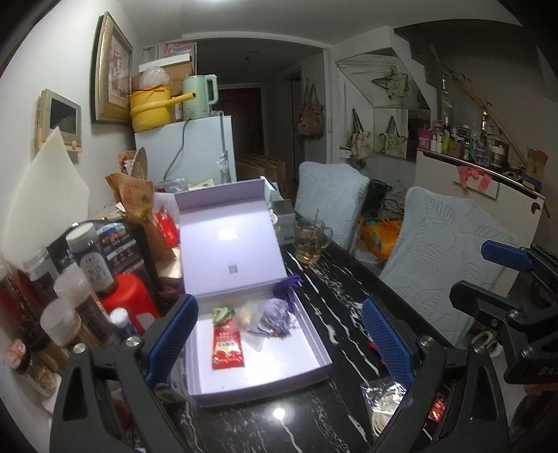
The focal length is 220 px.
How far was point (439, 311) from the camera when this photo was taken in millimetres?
500

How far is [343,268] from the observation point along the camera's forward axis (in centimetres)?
57.7

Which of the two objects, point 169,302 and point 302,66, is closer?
point 169,302

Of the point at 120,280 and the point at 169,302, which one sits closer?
the point at 120,280

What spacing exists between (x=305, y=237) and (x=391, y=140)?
232.3 cm

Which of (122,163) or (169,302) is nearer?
(169,302)

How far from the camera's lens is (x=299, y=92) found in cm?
261.2

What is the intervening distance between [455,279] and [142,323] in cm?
80.0

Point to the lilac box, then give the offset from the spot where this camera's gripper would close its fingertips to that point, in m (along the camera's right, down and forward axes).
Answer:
(314, 343), offset (0.064, 0.155, 0.210)

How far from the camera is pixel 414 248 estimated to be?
625 mm

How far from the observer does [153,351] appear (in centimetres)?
6.3

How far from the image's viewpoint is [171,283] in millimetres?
466

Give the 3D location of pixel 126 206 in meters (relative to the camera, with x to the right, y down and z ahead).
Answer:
(-0.335, -0.065, 0.385)

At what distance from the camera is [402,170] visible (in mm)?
1943

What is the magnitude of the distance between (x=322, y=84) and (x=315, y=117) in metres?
0.394

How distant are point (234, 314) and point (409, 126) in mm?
2915

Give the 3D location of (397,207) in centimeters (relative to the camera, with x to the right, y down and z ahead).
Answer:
(119.0, -28.3, 188.8)

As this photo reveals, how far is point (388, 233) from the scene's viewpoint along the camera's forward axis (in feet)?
4.948
